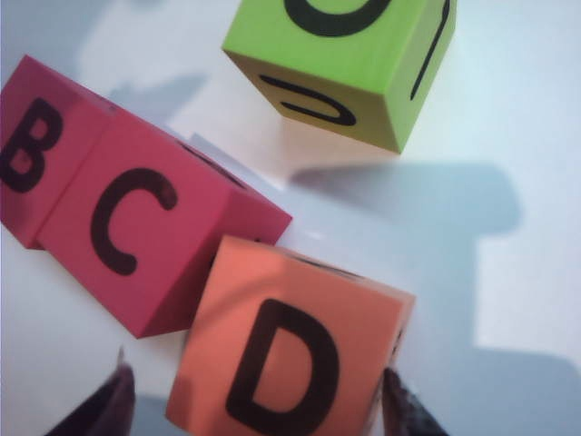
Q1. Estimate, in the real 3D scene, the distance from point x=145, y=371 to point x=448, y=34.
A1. It's about 170 millimeters.

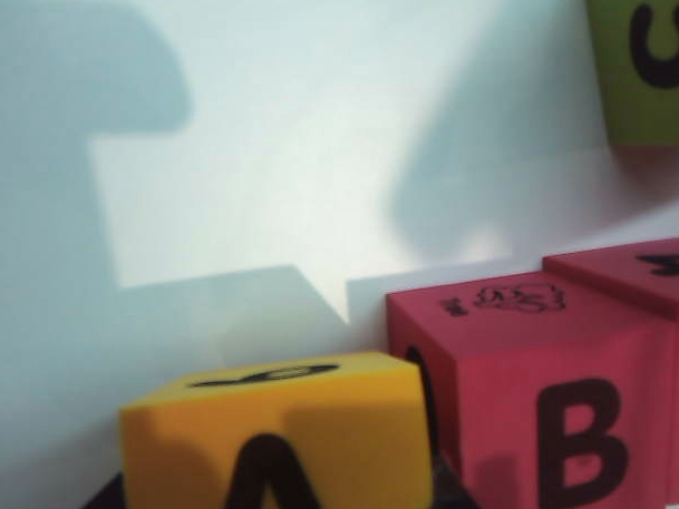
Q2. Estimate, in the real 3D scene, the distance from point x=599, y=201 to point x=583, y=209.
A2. It's about 6 millimeters.

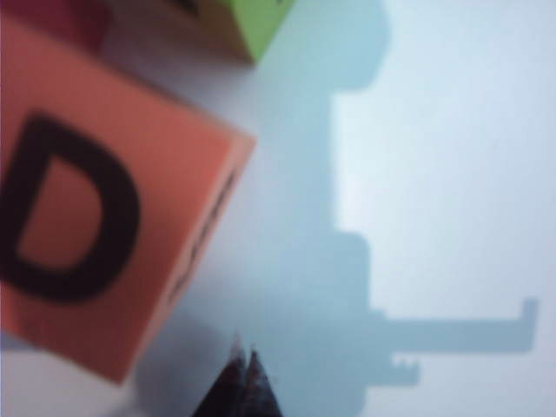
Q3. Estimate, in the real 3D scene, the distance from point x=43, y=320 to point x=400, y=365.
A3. It's about 105 millimeters.

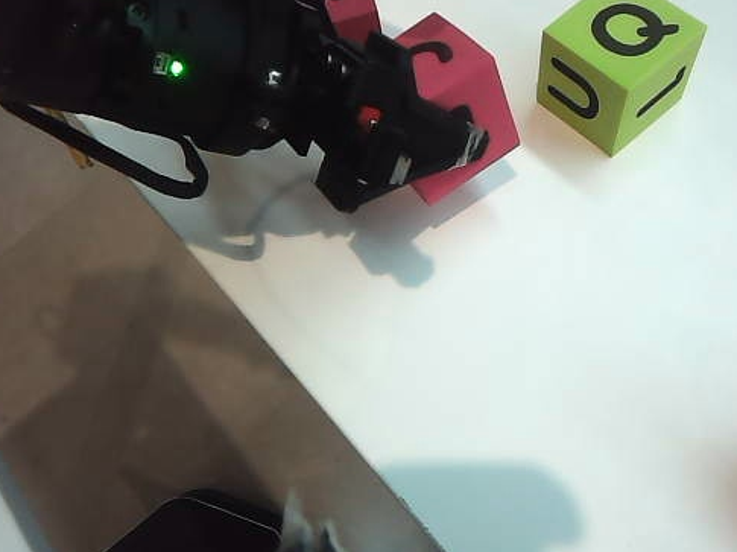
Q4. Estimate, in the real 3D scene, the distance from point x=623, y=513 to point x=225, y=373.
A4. It's about 930 millimeters.

